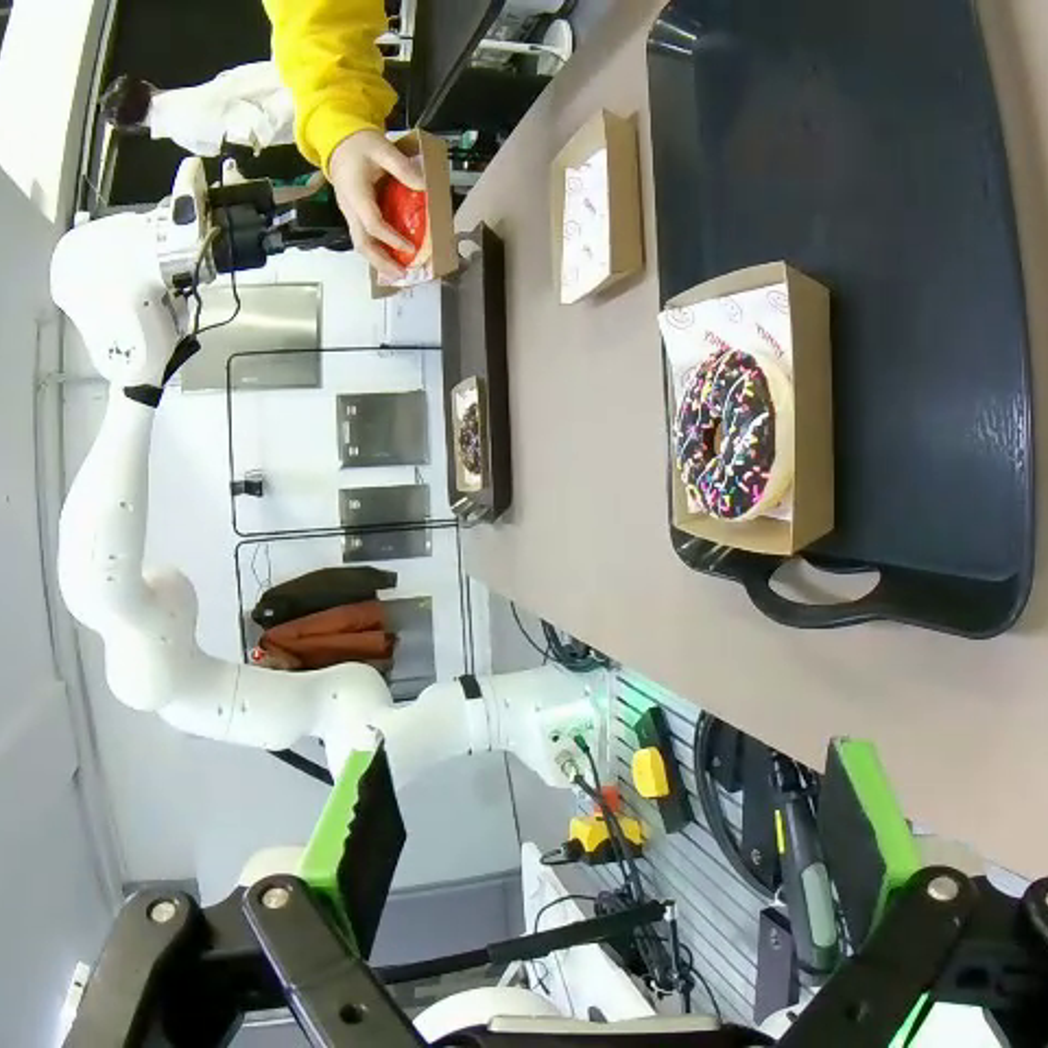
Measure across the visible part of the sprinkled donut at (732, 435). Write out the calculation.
Real span ≈ 9.4 cm
Opposite edges: (732, 348), (732, 520)
Span in the image = 520 - 348 = 172 px
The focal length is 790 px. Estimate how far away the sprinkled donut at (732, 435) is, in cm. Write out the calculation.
Distance from the camera = focal length * real span / span in the image = 790 * 9.4 / 172 = 43.2 cm
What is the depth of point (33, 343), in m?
3.132
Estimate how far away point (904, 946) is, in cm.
7.8
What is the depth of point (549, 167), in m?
0.777
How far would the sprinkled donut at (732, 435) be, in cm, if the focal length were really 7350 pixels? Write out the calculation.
Distance from the camera = focal length * real span / span in the image = 7350 * 9.4 / 172 = 401.7 cm
